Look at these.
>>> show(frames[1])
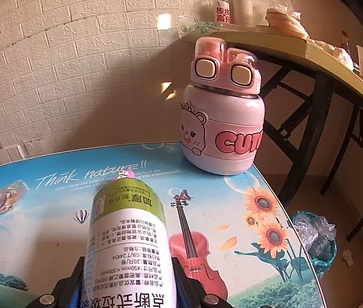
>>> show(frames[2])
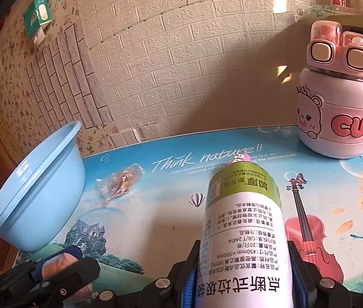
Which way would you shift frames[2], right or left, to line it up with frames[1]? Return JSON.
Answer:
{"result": "left"}
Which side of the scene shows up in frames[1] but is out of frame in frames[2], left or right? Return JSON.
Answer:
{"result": "right"}
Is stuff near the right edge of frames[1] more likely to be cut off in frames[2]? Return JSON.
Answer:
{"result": "yes"}
